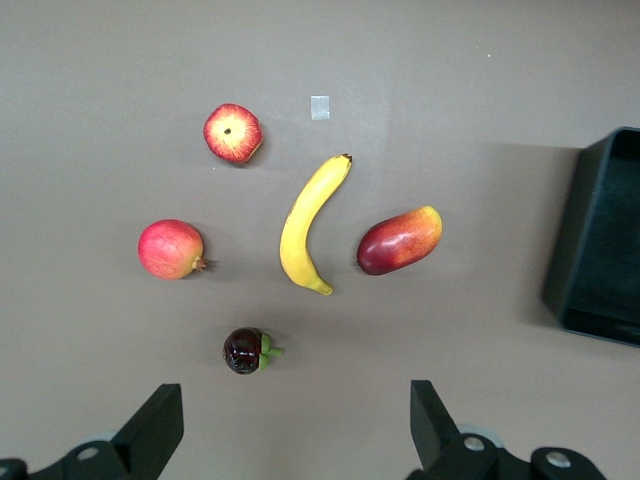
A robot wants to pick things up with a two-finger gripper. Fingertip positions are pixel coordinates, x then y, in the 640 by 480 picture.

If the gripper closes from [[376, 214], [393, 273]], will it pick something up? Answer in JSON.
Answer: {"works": true}

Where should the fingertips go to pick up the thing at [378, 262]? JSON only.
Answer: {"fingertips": [[385, 211], [409, 267]]}

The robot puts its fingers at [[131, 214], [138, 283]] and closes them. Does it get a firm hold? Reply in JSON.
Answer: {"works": false, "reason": "misses"}

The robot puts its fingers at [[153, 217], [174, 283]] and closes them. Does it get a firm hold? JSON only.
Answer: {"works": true}

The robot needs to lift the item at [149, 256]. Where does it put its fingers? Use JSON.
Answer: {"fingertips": [[156, 216], [188, 279]]}

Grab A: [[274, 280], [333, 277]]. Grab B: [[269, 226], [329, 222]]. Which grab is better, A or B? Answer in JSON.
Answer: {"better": "B", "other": "off_balance"}

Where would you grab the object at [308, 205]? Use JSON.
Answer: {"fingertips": [[278, 219], [320, 224]]}

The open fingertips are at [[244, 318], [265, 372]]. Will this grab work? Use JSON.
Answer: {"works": true}

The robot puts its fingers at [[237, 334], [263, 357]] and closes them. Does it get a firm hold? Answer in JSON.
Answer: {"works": false, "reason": "too_narrow"}

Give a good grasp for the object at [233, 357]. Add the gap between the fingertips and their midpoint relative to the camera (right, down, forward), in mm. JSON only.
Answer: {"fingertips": [[226, 328], [269, 368]], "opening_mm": 83, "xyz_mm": [-104, 144, 535]}

